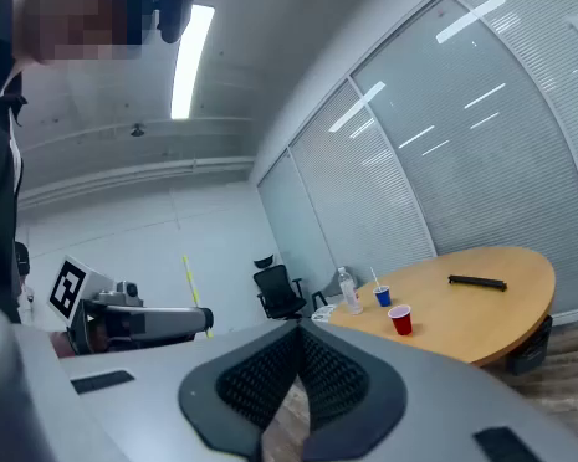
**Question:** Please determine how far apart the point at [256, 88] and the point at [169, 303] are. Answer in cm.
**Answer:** 326.6 centimeters.

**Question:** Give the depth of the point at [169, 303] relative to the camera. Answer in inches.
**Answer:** 93.0 inches.

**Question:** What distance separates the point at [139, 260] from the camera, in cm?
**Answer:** 234.0 centimeters.

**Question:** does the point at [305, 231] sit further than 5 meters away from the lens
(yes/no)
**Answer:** No.

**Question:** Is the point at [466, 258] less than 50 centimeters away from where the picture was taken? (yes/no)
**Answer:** No.

